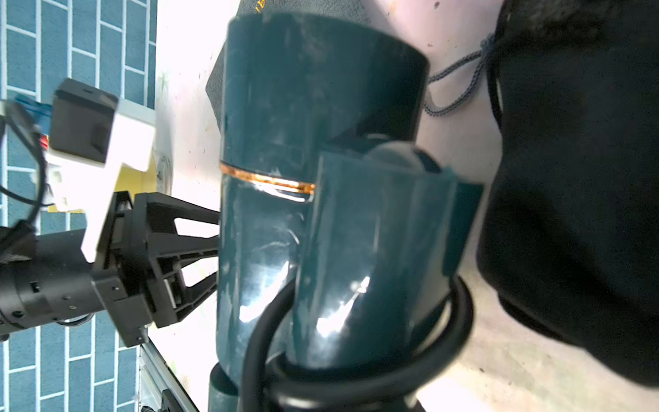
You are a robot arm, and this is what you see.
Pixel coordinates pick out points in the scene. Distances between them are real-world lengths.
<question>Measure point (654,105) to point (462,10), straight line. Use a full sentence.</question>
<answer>Measured in 3D, the distance from point (654,105) to point (462,10) is 5.1 inches.</answer>
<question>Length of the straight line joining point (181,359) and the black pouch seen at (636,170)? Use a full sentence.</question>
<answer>In the real scene, point (181,359) and the black pouch seen at (636,170) are separated by 22.3 inches, point to point.</answer>
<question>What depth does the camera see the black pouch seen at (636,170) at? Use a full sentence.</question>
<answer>The black pouch seen at (636,170) sits 2.6 inches from the camera.</answer>
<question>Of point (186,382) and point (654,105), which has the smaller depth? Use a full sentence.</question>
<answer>Of point (654,105) and point (186,382), the one nearer the lens is point (654,105).</answer>
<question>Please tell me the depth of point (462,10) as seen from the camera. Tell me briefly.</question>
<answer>The camera sees point (462,10) at a depth of 6.8 inches.</answer>
